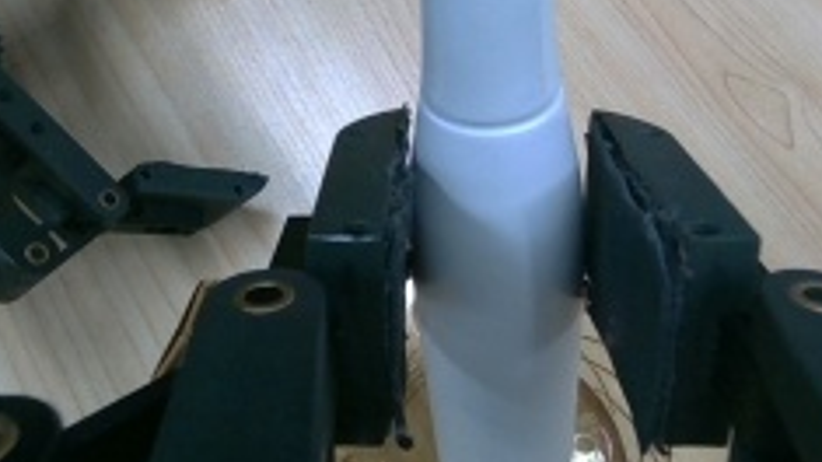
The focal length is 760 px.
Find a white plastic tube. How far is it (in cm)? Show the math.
Pixel: (491, 134)
Edges: (417, 127), (567, 124)
Apparent size = sqrt((567 - 417)^2 + (127 - 124)^2) = 150 px
True size ≈ 1.7 cm
Depth = focal length * true size / apparent size = 760 * 1.7 / 150 = 8.6 cm
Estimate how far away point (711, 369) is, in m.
0.08
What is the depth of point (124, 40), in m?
0.25
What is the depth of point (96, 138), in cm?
23.9
